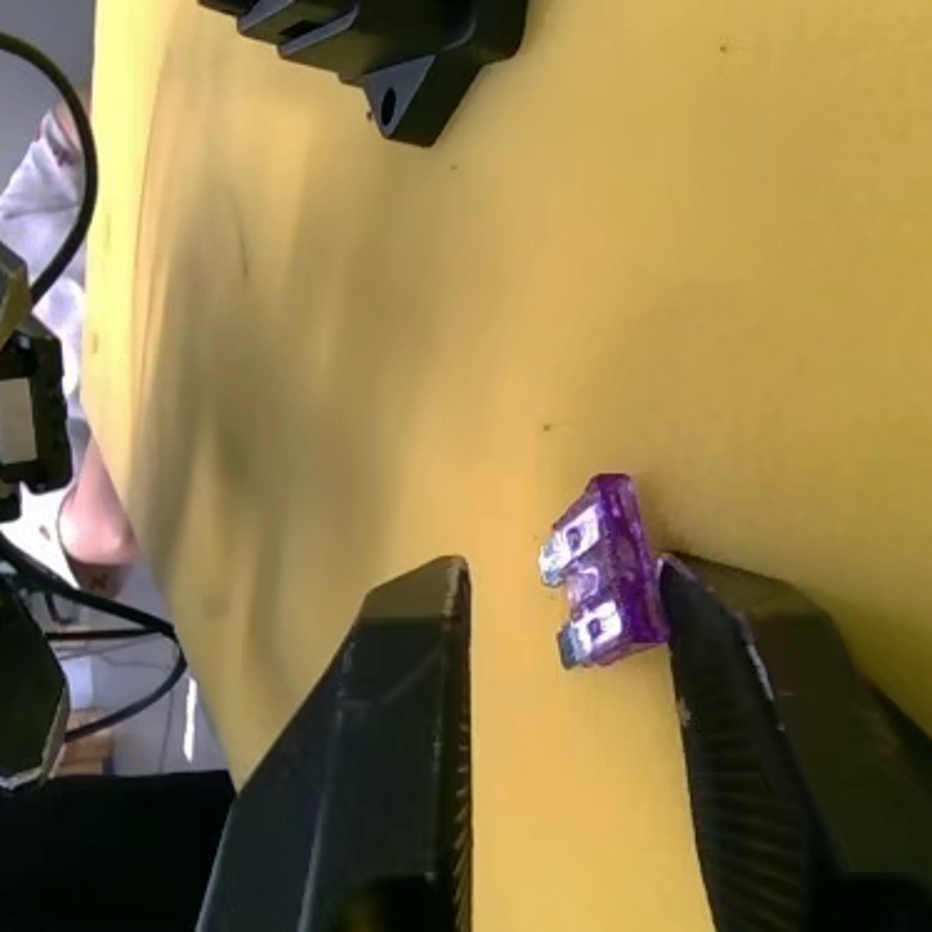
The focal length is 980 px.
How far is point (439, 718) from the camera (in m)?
0.07
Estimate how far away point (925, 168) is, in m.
0.07
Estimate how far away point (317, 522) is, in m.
0.19
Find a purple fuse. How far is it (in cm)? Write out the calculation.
Position in the image: (601, 569)
Edges: (583, 494), (621, 656)
Size in the image = sqrt((621 - 583)**2 + (656 - 494)**2) = 166 px
Actual size ~ 1.8 cm
Distance = focal length * actual size / size in the image = 980 * 1.8 / 166 = 10.6 cm
